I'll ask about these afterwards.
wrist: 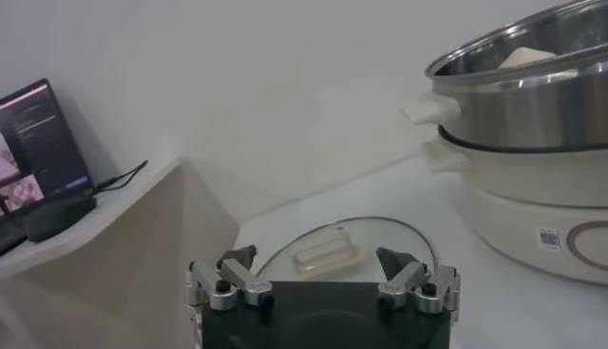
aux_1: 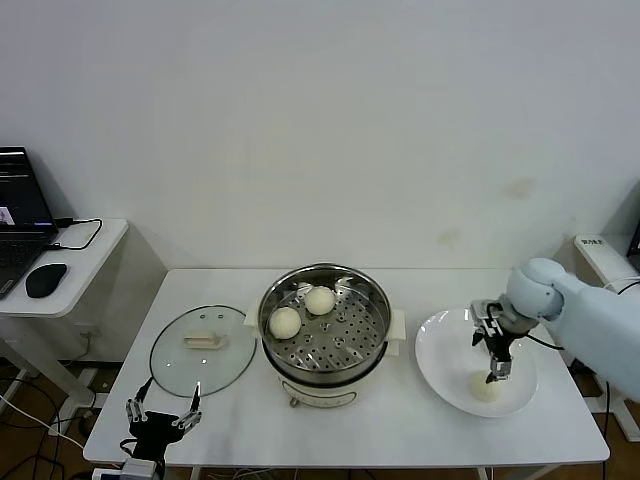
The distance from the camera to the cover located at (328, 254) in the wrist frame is 417 millimetres.
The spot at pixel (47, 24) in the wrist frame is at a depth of 611 millimetres.
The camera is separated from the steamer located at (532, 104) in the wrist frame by 246 millimetres.
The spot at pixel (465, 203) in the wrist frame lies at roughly 405 millimetres from the camera.
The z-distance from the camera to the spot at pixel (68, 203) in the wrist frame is 477 millimetres.
